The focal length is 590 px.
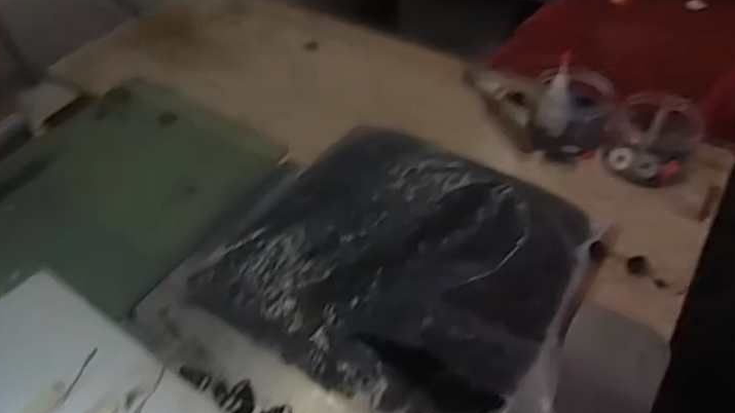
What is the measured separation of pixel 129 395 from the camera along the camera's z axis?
18.56 inches

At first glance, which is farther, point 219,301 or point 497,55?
point 497,55

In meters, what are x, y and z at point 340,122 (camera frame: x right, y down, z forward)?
(-0.033, -0.100, 0.698)

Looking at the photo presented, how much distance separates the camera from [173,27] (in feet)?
2.786

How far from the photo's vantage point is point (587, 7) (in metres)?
0.927

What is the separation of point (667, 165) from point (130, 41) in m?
0.700

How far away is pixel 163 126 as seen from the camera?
0.680 metres

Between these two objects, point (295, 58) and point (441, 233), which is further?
point (295, 58)

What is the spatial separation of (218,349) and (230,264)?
74 millimetres

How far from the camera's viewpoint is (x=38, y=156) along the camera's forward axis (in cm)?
64.6

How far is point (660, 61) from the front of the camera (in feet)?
2.730

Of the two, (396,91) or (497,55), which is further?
(497,55)

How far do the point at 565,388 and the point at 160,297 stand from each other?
352 millimetres

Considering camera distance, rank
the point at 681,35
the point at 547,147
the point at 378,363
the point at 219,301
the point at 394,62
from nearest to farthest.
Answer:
the point at 378,363 → the point at 219,301 → the point at 547,147 → the point at 394,62 → the point at 681,35

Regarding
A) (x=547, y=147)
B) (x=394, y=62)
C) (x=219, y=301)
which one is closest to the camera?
(x=219, y=301)

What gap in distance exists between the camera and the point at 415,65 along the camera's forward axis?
0.764 meters

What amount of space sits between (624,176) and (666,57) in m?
0.300

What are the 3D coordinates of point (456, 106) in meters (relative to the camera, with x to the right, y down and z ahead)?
(0.107, -0.121, 0.716)

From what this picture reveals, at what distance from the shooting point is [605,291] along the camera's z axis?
1.773 ft

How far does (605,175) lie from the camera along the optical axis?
639 millimetres

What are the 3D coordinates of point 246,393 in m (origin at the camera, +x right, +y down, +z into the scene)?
(-0.100, 0.153, 0.473)

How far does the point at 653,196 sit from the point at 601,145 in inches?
2.95

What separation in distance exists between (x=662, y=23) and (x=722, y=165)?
0.333 metres
